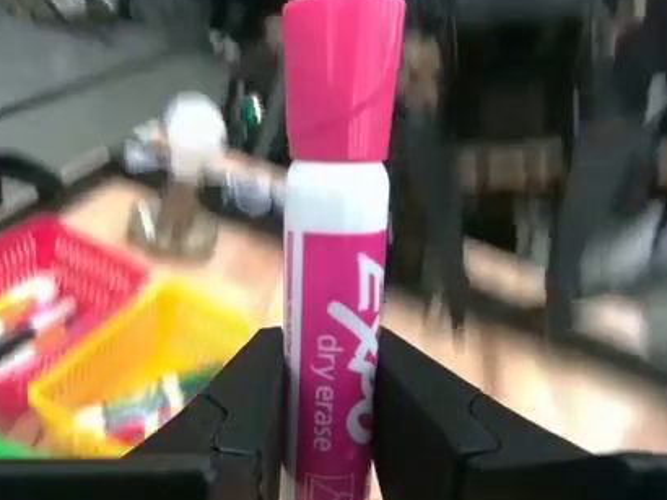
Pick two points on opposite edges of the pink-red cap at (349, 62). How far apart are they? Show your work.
Actual span ≈ 1.6 cm
Edge pixels: (285, 62), (399, 62)
Apparent span = 399 − 285 = 114 px
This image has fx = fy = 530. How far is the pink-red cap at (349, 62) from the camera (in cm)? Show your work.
Distance = focal length × actual span ÷ apparent span = 530 × 1.6 ÷ 114 = 7.4 cm
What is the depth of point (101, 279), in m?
0.44
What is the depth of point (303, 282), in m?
0.08
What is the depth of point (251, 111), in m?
2.48
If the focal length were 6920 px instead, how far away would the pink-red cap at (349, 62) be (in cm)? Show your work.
Distance = focal length × actual span ÷ apparent span = 6920 × 1.6 ÷ 114 = 97.1 cm
